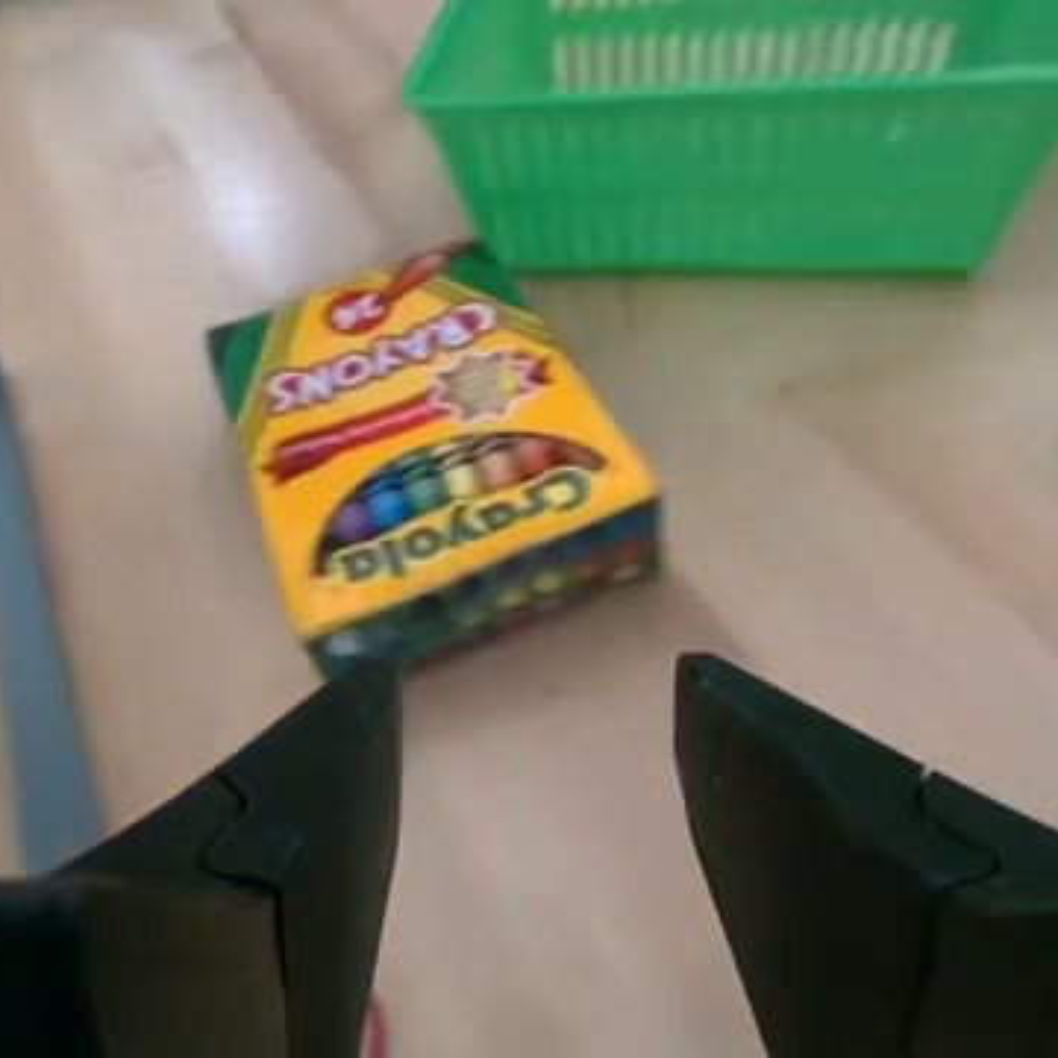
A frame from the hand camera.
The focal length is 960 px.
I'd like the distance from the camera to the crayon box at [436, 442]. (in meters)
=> 0.194
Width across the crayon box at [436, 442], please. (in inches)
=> 2.8
